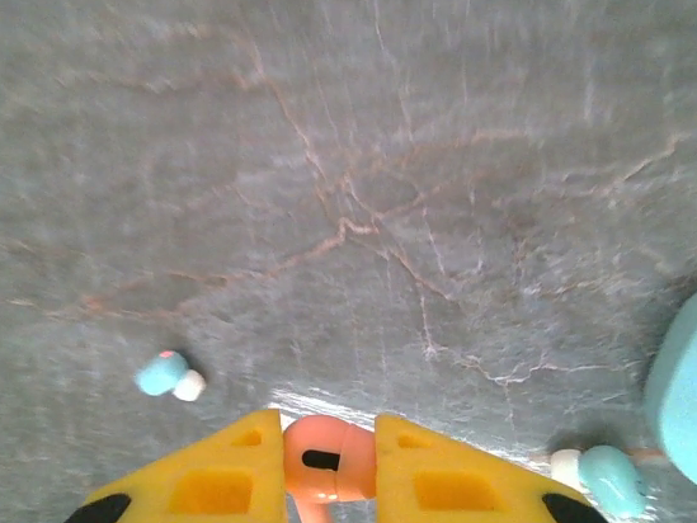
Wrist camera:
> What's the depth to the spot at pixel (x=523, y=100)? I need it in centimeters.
~16.0 centimeters
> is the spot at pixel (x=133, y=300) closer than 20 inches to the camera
yes
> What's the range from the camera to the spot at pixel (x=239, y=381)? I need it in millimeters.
~200 millimeters
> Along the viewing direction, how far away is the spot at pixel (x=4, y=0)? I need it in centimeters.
~21.8 centimeters
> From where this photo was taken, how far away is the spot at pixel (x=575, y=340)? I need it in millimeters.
~162 millimeters
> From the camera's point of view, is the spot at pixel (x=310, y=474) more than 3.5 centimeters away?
yes
